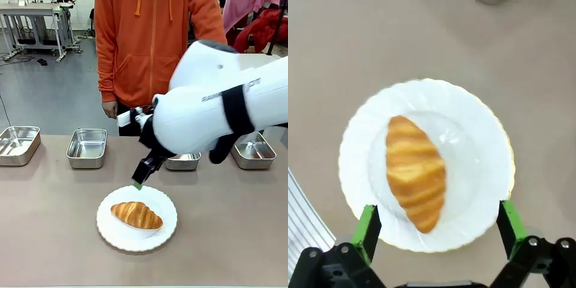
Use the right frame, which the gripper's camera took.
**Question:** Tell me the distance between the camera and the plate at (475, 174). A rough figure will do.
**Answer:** Approx. 26 cm.

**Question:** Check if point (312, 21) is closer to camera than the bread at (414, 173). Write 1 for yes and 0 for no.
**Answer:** 0

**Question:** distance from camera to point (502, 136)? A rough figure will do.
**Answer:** Approx. 25 cm.

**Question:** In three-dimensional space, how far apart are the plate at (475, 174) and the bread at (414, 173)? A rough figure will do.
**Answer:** Approx. 8 cm.

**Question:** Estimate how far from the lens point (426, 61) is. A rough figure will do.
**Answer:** Approx. 26 cm.

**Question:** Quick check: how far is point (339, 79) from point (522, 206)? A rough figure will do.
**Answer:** Approx. 31 cm.

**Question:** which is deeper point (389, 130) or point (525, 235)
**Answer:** Point (389, 130).

